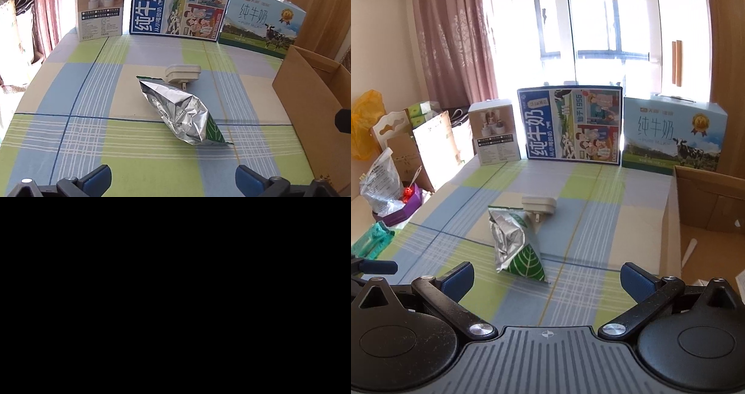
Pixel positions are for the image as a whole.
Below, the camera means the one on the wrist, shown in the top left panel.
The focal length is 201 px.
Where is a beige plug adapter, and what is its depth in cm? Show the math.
Location: (183, 74)
Endpoints: (165, 77), (198, 77)
Apparent size = 198 - 165 = 33 px
Physical size: about 6.4 cm
Depth = focal length * physical size / apparent size = 201 * 6.4 / 33 = 39.0 cm
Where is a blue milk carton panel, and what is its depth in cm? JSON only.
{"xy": [180, 14], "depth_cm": 52.7}
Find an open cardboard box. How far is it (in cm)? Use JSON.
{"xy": [320, 109], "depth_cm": 30.2}
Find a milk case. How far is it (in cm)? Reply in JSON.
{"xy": [261, 22], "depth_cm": 53.9}
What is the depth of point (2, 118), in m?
0.588
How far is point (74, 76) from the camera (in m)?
0.394
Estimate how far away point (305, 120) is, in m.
0.347
